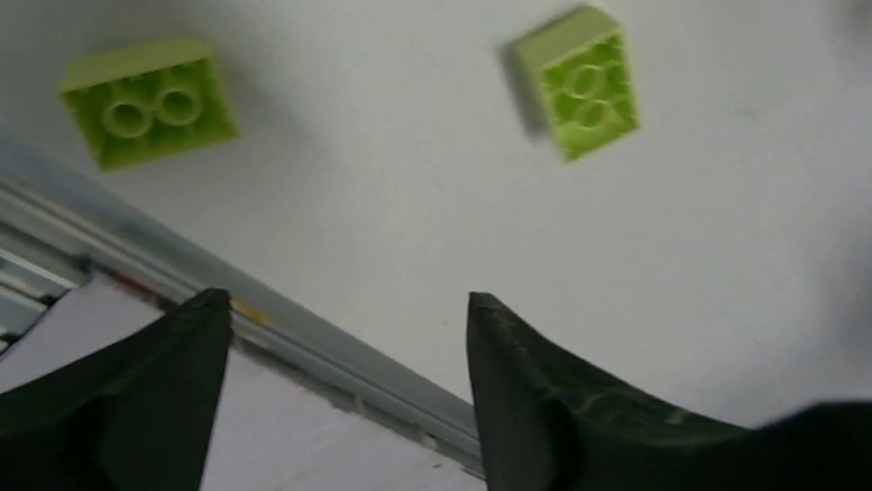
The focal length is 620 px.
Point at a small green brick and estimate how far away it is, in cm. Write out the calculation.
Location: (146, 102)
Opposite edges: (77, 120), (221, 82)
Apparent size = sqrt((221 - 77)**2 + (120 - 82)**2) = 149 px
Real size ~ 4.6 cm
Depth = focal length * real size / apparent size = 620 * 4.6 / 149 = 19.1 cm
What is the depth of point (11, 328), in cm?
26.6
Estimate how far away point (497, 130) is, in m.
0.25
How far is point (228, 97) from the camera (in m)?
0.22
